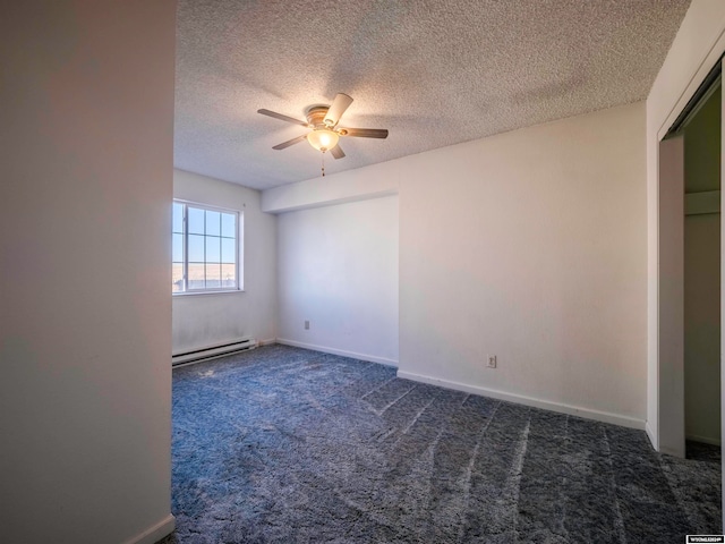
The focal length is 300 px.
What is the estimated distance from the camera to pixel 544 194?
273 centimetres

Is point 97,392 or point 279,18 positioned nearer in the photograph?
point 97,392

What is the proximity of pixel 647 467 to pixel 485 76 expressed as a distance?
274cm

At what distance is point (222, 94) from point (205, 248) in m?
2.71

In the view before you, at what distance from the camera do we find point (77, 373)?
1.14 meters

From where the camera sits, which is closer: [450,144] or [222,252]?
[450,144]

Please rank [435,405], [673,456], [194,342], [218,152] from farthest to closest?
[194,342]
[218,152]
[435,405]
[673,456]

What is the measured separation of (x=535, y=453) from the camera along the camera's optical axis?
6.70 ft

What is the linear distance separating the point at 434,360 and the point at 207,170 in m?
3.80

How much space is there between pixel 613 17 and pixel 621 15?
0.03 meters

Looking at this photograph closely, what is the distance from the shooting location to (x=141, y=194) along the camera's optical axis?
51.9 inches

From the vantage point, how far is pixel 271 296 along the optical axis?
5.29 meters

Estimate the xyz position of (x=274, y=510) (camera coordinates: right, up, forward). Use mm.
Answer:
(-456, -1237, 1562)

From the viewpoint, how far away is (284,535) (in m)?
1.41

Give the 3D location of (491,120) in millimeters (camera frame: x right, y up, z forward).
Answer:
(1152, 1355, 2697)

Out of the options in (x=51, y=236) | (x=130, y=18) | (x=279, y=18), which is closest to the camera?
(x=51, y=236)

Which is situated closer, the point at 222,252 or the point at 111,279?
the point at 111,279

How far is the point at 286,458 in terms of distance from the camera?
2.01m

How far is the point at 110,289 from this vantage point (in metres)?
1.23

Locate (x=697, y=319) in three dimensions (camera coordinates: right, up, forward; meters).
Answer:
(2.42, -0.34, 2.17)

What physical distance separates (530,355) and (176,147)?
422 centimetres

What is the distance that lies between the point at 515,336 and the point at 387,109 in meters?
2.35

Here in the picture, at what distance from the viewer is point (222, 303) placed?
457cm
